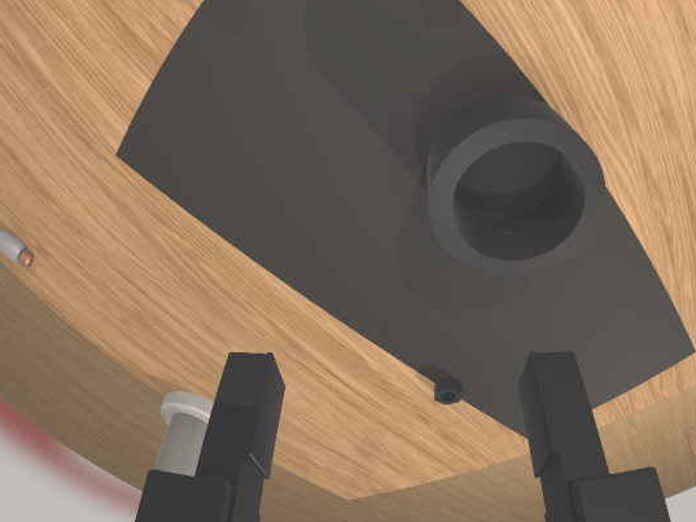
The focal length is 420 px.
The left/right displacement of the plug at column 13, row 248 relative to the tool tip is 0.386 meters to the left.
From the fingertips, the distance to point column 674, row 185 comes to 0.257 meters.
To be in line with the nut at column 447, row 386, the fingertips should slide 0.042 meters to the right.
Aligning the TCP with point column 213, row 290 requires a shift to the left.
